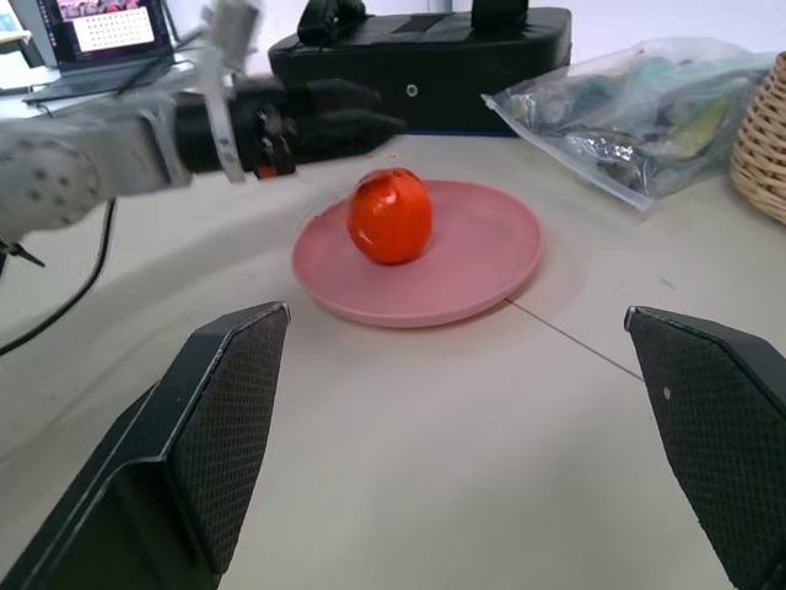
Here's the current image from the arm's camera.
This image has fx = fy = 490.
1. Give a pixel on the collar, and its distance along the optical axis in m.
Can't see any collar
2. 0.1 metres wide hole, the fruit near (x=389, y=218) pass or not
Yes
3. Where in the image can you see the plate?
(x=482, y=246)
